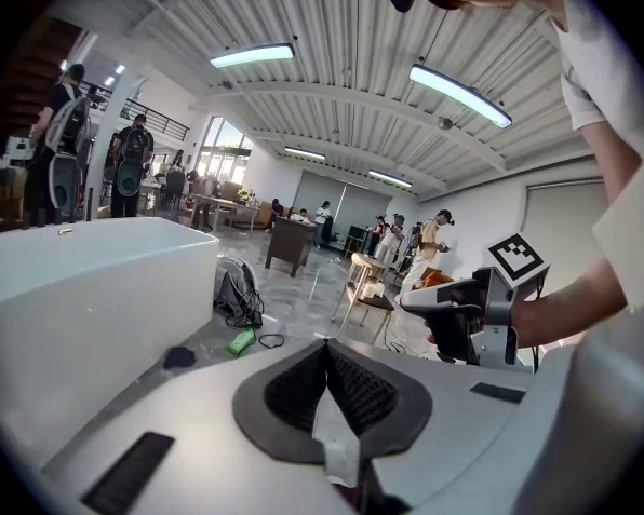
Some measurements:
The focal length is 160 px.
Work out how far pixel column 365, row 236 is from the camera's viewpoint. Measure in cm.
Approx. 462.7 centimeters

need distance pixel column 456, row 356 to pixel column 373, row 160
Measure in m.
Approx. 4.445 meters

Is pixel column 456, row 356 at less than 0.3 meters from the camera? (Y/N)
Y

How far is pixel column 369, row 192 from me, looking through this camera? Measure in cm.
Approx. 449.9 centimeters

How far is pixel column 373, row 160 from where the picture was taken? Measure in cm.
Approx. 362.5 centimeters

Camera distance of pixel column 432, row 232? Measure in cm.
Approx. 225.3 centimeters

